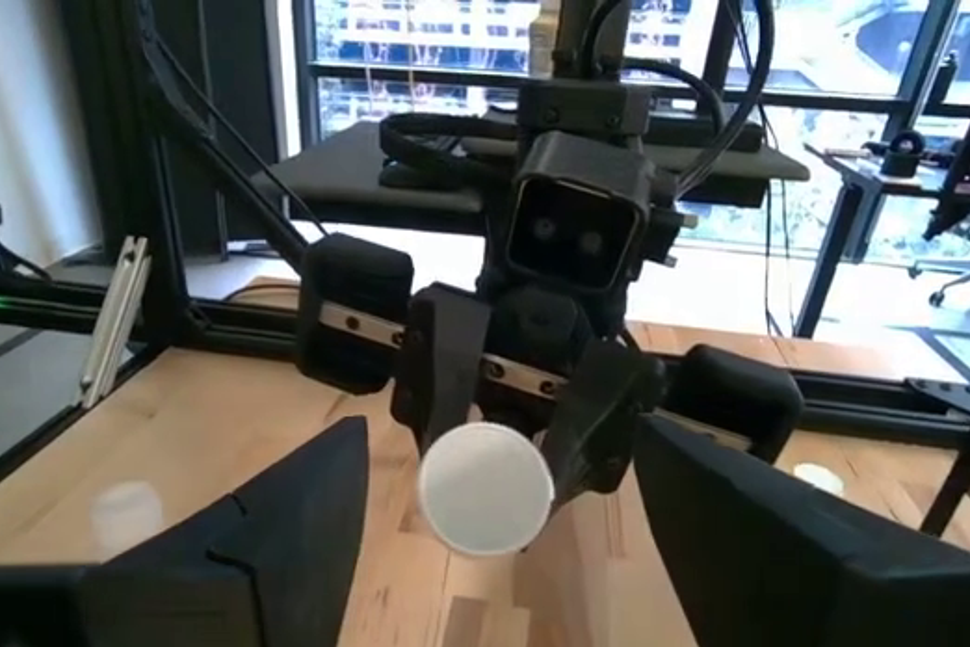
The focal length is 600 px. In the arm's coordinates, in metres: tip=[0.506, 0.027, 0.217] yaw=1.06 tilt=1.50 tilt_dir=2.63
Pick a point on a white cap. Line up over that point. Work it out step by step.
White cap: pixel (485, 482)
Where the gripper would land: (506, 491)
Error right in the picture ≈ -0.004 m
Error up in the picture ≈ 0.003 m
Picture right, in the arm's axes = (cos(yaw), sin(yaw)) = (cos(1.06), sin(1.06)) = (0.489, 0.872)
Picture up, in the arm's axes = (-sin(yaw), cos(yaw)) = (-0.872, 0.489)
Move = error right × picture right + error up × picture up = -0.004 × (0.489, 0.872) + 0.003 × (-0.872, 0.489) = (-0.005, -0.002) m
Target = tip + move = (0.506, 0.027) + (-0.005, -0.002) = (0.501, 0.025) m
Length of the move = √((-0.005)² + (-0.002)²) = 0.005 m
Lined up to begin with (within 0.02 m)? 0.005 < 0.02, so yes
